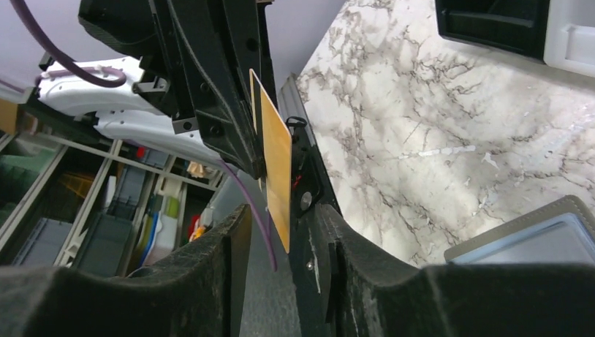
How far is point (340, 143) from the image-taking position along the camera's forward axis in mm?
477

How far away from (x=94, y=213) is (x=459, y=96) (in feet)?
8.11

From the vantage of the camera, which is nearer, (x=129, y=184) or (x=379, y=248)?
(x=379, y=248)

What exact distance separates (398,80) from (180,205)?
2389mm

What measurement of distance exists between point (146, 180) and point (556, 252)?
9.004ft

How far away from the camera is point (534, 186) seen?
0.23 meters

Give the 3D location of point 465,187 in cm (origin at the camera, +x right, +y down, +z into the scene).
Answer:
(14.8, 1.7, 27.7)

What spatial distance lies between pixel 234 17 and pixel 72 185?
2696 mm

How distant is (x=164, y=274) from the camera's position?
6.8cm

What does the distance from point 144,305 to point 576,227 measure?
0.25 m

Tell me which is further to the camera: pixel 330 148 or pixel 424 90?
pixel 330 148

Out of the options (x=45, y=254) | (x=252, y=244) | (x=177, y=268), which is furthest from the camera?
(x=45, y=254)

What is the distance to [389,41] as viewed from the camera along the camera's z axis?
451 mm

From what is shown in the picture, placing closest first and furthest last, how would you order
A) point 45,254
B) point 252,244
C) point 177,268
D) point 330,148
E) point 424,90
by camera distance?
point 177,268
point 424,90
point 330,148
point 252,244
point 45,254

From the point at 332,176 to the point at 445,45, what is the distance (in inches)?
8.69

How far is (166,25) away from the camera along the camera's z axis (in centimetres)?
19.4

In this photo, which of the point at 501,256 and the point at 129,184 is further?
the point at 129,184

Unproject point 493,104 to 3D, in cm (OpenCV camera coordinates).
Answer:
(17.5, -5.7, 27.9)

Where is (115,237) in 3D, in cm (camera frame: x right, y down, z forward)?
(-121.0, 45.8, 209.8)

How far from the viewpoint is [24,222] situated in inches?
79.35

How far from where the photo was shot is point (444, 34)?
31.1 centimetres

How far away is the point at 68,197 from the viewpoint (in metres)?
2.26

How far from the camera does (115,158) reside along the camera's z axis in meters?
2.47
